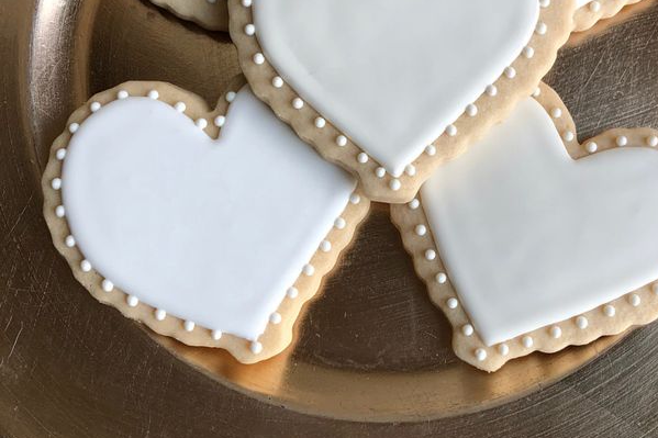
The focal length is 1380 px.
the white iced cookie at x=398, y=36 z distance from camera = 37.3 cm
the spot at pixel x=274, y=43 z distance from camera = 37.7 cm
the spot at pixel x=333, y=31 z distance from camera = 37.5 cm
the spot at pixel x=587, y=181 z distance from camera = 38.0 cm
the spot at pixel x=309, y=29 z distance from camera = 37.6 cm
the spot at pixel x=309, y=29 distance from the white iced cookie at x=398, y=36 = 2.5 cm
